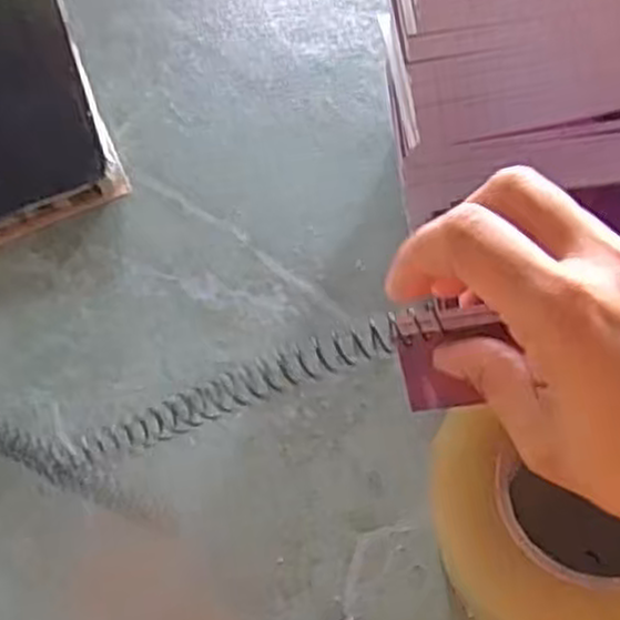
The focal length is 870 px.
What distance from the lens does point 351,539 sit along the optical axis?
1.229 ft

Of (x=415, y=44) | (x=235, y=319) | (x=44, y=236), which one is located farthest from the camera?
(x=44, y=236)

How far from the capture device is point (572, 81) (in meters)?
0.346

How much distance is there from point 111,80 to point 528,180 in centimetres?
36.5

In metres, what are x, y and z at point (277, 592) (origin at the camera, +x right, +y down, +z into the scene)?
(-0.012, 0.119, 0.370)

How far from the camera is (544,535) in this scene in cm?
31.2

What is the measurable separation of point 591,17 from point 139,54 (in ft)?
1.030

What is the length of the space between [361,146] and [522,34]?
0.158 meters

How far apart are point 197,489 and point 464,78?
8.31 inches

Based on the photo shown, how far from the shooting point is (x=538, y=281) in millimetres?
215

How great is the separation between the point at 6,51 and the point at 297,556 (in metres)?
0.343

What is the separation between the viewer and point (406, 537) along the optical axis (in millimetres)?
370

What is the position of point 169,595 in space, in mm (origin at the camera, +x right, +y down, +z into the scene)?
(-57, 120, 378)

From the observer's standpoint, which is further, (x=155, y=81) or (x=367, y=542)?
(x=155, y=81)

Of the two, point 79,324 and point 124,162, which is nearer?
point 79,324

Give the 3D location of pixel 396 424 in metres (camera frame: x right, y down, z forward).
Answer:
(0.040, 0.052, 0.394)

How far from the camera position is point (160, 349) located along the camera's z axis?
43.7 cm

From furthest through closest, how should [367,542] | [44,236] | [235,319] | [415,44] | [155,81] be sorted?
[155,81] → [44,236] → [235,319] → [367,542] → [415,44]

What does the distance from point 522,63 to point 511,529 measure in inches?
7.13

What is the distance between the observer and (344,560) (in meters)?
0.371

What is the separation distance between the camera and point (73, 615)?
0.383m

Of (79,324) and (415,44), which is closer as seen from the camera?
(415,44)

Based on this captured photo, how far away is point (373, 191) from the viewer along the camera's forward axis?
460 millimetres
